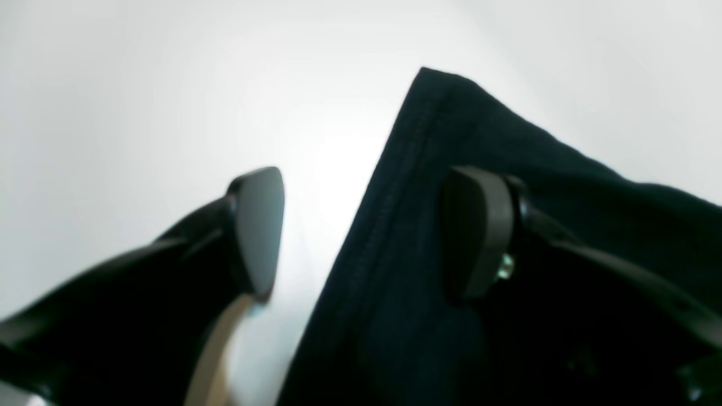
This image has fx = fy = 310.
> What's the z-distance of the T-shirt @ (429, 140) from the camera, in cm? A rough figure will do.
12 cm
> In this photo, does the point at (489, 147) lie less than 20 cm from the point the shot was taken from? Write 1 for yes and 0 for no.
1
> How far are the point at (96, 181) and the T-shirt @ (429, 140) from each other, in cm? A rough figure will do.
14 cm
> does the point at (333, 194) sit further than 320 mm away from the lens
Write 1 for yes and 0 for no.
0
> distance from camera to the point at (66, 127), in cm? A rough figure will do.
14 cm
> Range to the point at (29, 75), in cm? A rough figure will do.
14 cm
